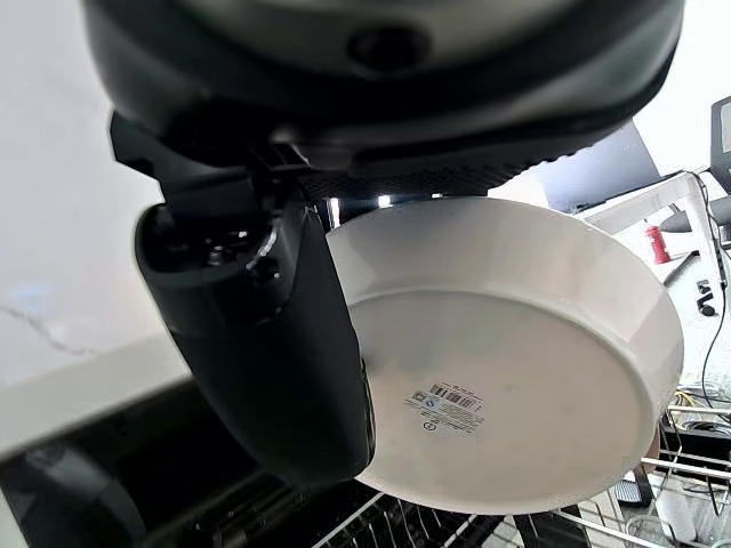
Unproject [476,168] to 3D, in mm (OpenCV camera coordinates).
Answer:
(24, -25, 71)

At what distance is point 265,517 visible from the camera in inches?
12.59

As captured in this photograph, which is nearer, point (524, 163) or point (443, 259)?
point (524, 163)

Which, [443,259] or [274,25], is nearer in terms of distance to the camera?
[274,25]

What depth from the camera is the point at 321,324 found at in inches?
2.71

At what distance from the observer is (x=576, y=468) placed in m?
0.139

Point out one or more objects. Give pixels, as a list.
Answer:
- plate (513,364)

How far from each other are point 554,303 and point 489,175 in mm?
40

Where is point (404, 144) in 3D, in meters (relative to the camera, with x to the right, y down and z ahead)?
(0.007, -0.023, 0.057)

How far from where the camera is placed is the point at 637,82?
0.174 feet

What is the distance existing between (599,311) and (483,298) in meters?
0.033

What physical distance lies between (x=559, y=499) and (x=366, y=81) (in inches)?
7.21

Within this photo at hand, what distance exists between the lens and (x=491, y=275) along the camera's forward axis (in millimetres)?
94

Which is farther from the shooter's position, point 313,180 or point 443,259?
point 443,259

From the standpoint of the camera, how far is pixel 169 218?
0.061 metres

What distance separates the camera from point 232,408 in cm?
6.8

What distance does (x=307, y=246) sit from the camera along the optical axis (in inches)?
2.58

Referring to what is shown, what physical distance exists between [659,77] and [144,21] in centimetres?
7.6
